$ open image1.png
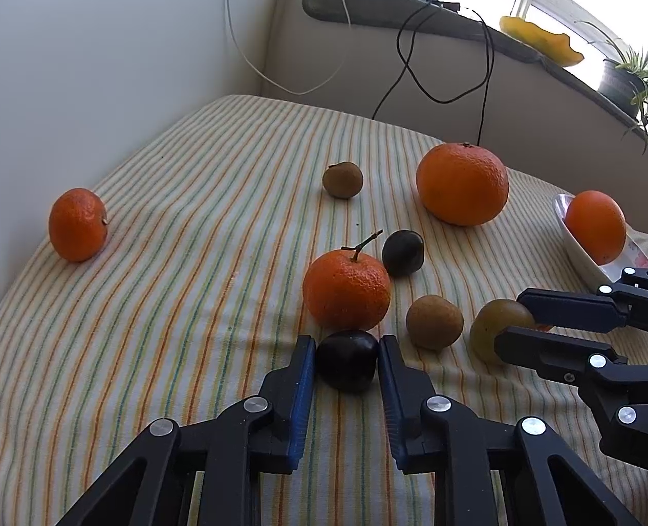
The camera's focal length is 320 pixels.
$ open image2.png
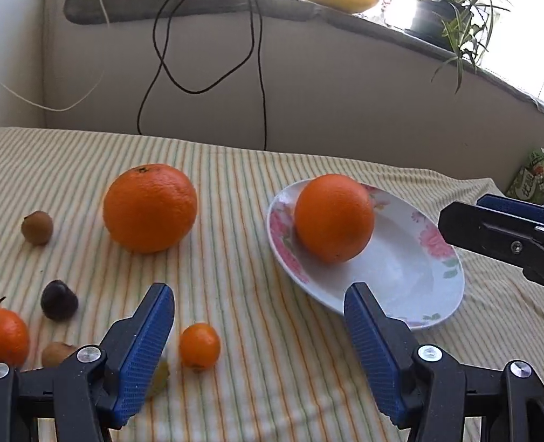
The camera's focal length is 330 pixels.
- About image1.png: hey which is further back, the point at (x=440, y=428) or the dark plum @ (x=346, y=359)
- the dark plum @ (x=346, y=359)
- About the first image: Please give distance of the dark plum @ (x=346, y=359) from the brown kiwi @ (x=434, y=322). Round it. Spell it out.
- two inches
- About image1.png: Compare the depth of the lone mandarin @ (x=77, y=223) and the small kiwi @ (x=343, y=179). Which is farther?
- the small kiwi
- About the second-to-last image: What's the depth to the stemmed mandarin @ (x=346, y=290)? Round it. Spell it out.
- five inches
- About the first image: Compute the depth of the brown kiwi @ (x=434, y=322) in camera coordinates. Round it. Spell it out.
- five inches
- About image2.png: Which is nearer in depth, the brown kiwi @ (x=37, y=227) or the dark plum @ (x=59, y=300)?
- the dark plum
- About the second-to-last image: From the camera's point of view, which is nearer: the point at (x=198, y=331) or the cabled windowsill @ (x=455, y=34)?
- the point at (x=198, y=331)
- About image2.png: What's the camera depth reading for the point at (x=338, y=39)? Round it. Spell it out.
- twenty inches
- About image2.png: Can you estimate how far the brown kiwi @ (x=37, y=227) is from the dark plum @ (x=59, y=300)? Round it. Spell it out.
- three inches
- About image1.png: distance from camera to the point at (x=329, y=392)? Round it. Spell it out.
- four inches
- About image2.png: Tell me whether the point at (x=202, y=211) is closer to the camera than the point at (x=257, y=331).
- nope
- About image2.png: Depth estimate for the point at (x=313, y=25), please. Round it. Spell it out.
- nineteen inches
